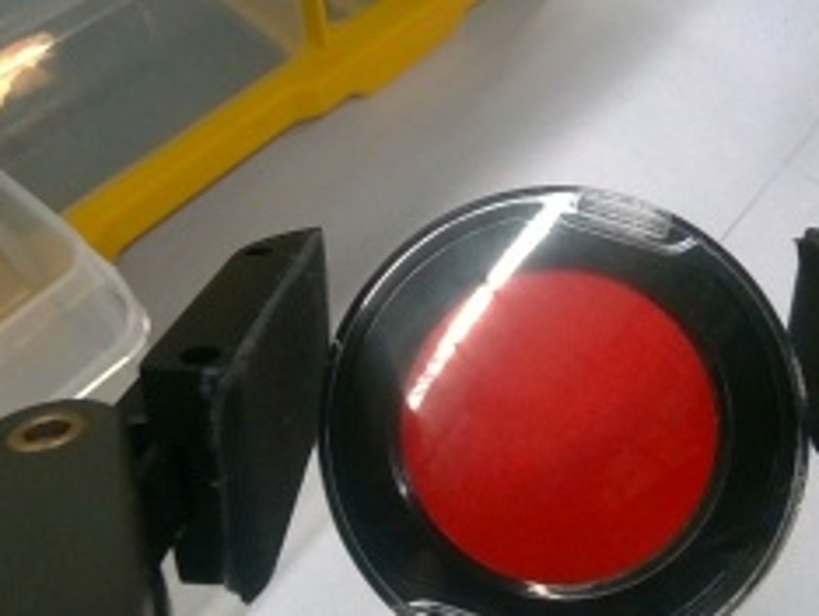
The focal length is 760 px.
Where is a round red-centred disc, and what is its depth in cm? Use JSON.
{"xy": [558, 404], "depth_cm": 8.6}
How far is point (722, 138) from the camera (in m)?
0.303
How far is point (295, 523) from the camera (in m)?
0.216
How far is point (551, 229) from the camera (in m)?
0.089
